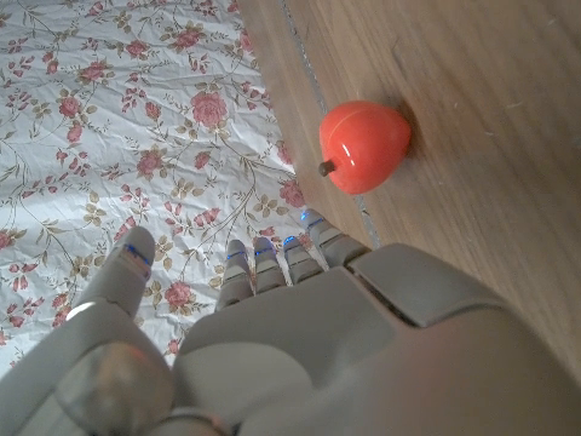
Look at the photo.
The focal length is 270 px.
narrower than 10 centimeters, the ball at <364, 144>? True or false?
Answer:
true
